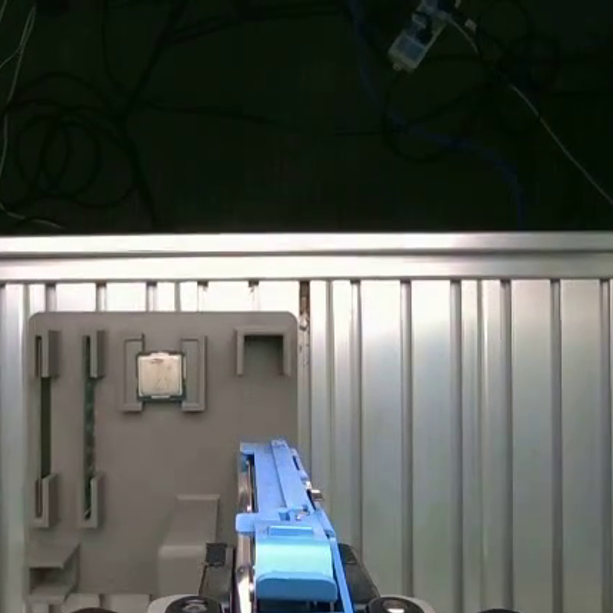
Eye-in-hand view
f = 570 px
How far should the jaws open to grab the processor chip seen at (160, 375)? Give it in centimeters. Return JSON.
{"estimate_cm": 3.3}
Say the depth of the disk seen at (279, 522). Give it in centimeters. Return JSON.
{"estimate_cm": 14.4}
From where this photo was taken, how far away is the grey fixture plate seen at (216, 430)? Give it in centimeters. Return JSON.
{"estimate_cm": 43.5}
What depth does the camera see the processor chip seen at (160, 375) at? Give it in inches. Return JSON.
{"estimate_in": 16.7}
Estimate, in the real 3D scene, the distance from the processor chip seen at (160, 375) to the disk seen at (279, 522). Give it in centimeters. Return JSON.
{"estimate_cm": 28.9}
